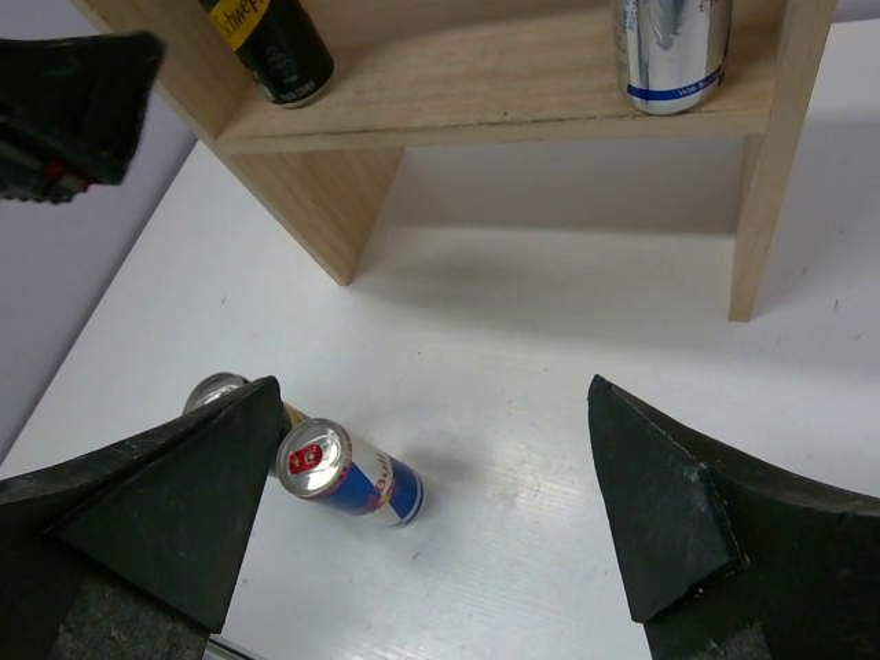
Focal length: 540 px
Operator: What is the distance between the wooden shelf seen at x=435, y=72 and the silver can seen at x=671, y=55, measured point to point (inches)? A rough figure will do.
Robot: 6 inches
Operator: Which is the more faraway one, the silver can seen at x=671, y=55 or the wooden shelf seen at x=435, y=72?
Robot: The wooden shelf
